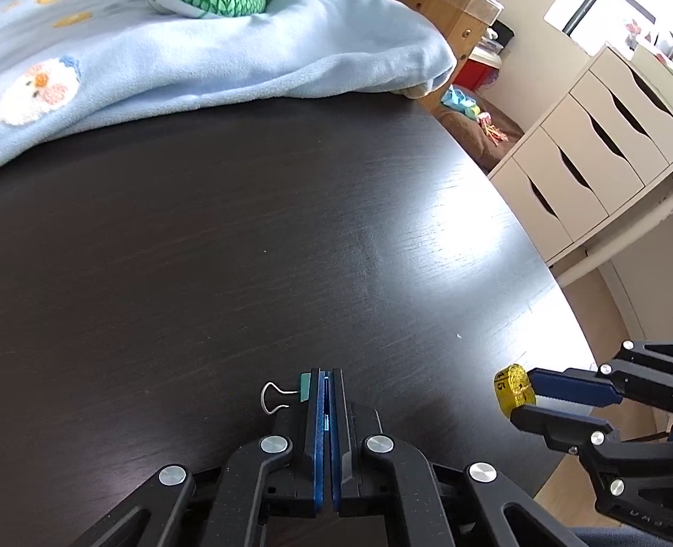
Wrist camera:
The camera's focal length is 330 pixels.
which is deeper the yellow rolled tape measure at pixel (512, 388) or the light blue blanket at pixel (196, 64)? light blue blanket
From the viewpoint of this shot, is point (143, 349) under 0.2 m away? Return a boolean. True
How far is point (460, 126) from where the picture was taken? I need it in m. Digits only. 1.037
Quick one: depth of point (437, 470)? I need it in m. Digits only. 0.070
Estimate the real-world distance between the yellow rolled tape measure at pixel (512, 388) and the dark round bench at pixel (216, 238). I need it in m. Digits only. 0.180
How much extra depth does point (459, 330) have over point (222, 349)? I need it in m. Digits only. 0.051
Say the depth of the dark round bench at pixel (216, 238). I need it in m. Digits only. 0.174
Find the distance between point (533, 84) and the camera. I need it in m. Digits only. 1.116
